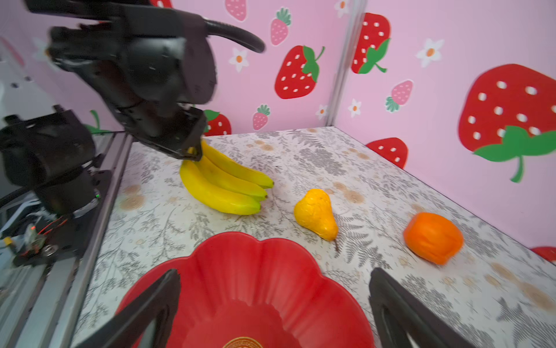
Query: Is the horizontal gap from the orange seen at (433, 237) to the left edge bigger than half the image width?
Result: Yes.
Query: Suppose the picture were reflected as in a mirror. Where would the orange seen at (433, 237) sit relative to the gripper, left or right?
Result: Left.
